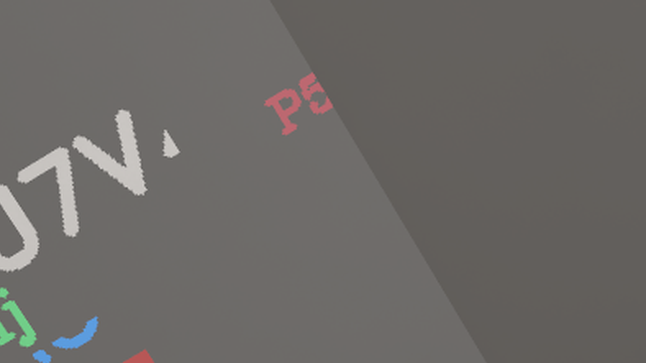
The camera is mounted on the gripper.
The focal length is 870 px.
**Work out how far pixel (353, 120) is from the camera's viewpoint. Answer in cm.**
21.9 centimeters from the camera.

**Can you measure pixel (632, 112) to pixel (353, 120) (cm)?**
approx 7.0 centimeters

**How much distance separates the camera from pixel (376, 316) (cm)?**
Roughly 22.7 centimeters from the viewpoint.

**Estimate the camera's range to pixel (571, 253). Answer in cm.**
It's 22.4 centimeters away.

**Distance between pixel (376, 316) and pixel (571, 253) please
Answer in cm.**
Just about 5.2 centimeters.

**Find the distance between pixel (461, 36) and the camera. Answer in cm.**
The camera is 21.5 centimeters from pixel (461, 36).

